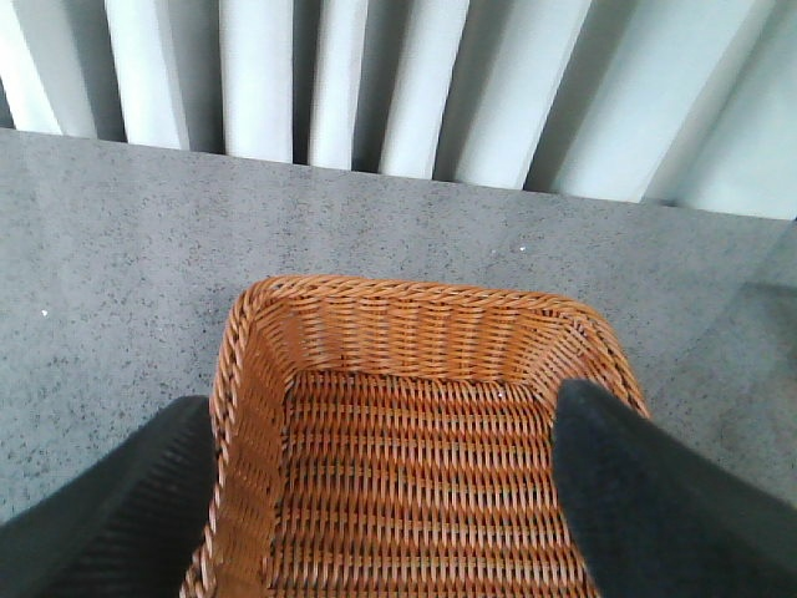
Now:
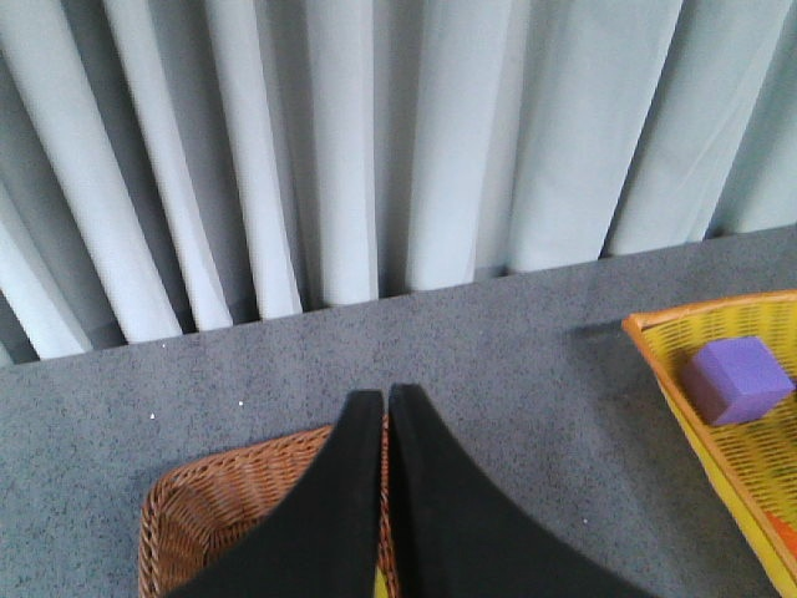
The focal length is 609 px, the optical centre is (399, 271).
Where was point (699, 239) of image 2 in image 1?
out of view
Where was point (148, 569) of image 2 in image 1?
[228, 377]
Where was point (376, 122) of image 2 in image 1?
out of view
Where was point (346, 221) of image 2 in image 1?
[532, 67]
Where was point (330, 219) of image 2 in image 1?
[512, 62]
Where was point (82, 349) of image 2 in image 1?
[182, 147]
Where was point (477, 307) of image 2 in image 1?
[643, 229]
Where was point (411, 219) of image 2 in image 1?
[599, 98]
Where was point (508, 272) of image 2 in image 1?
[679, 204]
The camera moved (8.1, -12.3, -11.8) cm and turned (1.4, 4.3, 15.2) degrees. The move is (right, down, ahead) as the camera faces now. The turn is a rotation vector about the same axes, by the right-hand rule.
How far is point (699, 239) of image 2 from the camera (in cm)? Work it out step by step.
Same point in image 1: out of view, so can't triangulate
Depth ≈ 81.3 cm
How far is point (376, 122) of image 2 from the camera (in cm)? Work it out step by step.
Same point in image 1: out of view, so can't triangulate
Depth ≈ 59.2 cm
